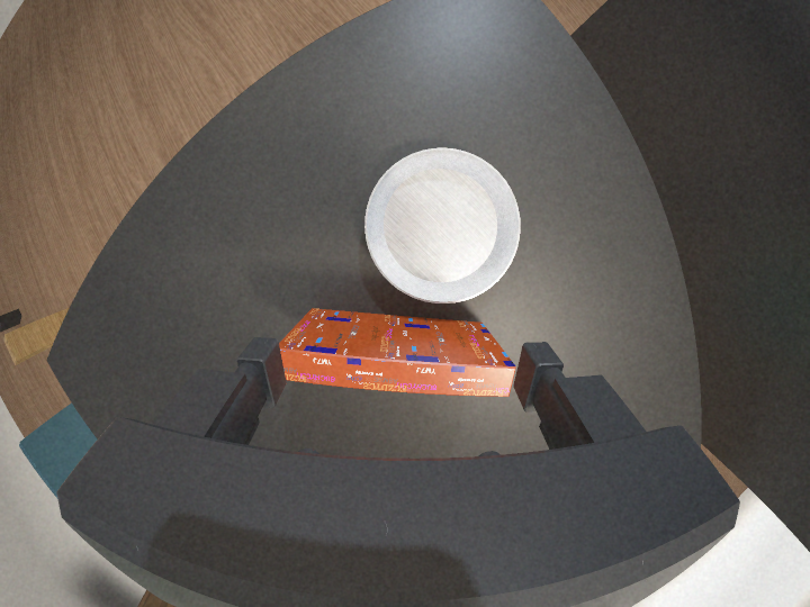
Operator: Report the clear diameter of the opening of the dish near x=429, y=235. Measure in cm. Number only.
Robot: 9.7
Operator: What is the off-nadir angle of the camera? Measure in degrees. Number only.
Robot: 15
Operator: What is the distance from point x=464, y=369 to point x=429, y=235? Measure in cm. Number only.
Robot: 9.7
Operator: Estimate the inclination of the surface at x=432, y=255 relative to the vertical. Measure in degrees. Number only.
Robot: 90
